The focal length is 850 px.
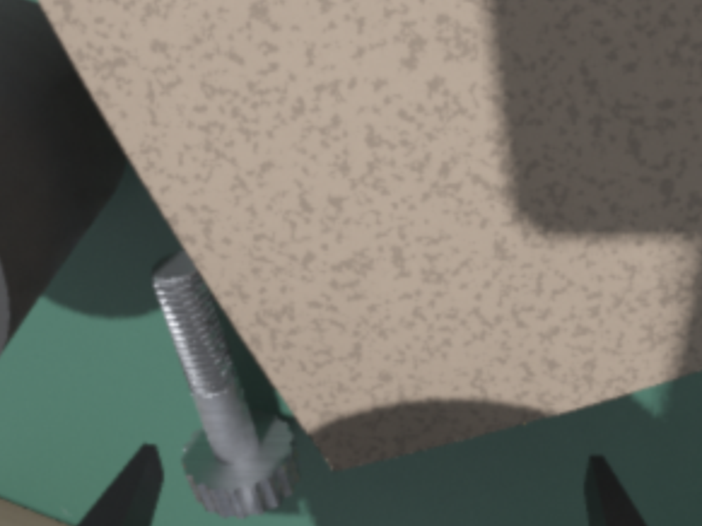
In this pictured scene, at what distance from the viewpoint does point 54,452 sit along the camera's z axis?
20.1cm

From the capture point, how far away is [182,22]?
108 mm

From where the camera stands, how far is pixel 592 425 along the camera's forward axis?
17.3cm

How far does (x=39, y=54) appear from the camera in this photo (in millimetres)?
127

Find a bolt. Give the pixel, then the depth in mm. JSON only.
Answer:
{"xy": [235, 449], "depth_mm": 166}

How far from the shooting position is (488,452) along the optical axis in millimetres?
181

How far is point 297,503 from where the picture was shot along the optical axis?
19.8 centimetres

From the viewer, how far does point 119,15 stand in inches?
4.29
